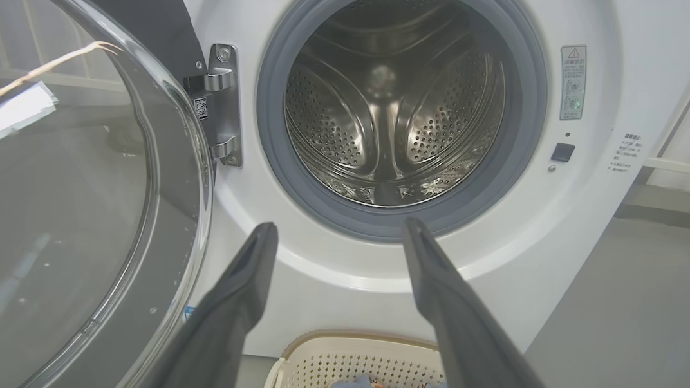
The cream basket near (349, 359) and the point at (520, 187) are 36.0 cm apart.
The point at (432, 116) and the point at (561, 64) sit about 35.4 cm from each other.
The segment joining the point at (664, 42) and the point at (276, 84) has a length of 38.1 cm.
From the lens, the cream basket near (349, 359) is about 51.8 cm away.
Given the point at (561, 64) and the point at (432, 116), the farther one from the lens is the point at (432, 116).
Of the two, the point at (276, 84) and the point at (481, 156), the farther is the point at (481, 156).
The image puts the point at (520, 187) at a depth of 39.1 cm.
